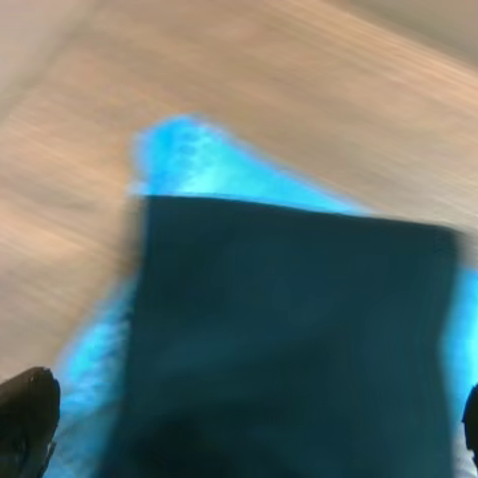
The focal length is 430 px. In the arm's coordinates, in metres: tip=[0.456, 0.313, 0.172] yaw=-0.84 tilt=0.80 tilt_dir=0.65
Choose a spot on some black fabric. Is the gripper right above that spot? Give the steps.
Black fabric: pixel (292, 299)
Where the gripper would land: (241, 391)
Error right in the picture ≈ 0.030 m
Error up in the picture ≈ 0.054 m
Picture right, in the arm's axes = (cos(yaw), sin(yaw)) = (cos(-0.84), sin(-0.84)) = (0.667, -0.745)
Picture up, in the arm's axes = (-sin(yaw), cos(yaw)) = (0.745, 0.667)
Move = error right * picture right + error up * picture up = 0.030 * (0.667, -0.745) + 0.054 * (0.745, 0.667) = (0.060, 0.014) m
Goal = tip + move = (0.456, 0.313) + (0.060, 0.014) = (0.516, 0.327) m
Length of the move = sqrt(0.060^2 + 0.014^2) = 0.062 m
Lined up (within 0.02 m)? 0.062 >= 0.02, so no
